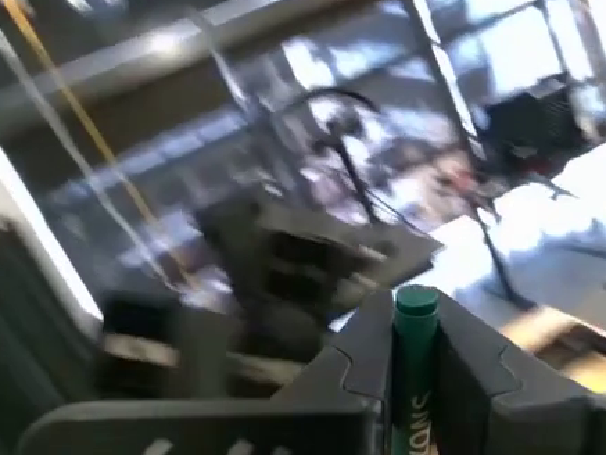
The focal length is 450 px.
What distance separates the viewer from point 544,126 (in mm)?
2155

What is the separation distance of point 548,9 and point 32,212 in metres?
4.054

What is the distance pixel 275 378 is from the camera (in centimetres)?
22.9

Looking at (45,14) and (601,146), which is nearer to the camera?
(601,146)

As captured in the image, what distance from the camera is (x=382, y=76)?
332.0cm

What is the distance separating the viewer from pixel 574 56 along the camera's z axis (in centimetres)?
330.7

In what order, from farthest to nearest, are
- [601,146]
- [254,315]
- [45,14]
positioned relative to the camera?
1. [45,14]
2. [601,146]
3. [254,315]

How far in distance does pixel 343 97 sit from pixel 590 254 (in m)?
2.053

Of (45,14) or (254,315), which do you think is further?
(45,14)

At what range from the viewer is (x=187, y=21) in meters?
3.225

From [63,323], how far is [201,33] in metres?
2.126

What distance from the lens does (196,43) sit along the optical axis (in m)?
3.233

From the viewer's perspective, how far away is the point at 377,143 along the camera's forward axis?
3.357 m

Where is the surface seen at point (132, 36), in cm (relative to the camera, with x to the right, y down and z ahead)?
(-112.9, -128.5, 321.4)

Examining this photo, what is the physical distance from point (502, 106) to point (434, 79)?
1151 mm

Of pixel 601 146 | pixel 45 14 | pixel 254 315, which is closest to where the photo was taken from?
pixel 254 315

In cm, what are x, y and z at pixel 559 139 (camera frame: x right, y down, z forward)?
(134.2, -46.3, 218.8)

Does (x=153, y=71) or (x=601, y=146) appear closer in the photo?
(x=601, y=146)

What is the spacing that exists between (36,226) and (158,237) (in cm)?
77.5

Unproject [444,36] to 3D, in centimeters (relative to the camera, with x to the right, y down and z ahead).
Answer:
(107.8, -145.2, 330.1)

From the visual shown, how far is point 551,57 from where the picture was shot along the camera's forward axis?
331.0 cm

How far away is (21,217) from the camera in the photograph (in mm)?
3289

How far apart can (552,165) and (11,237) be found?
3347mm
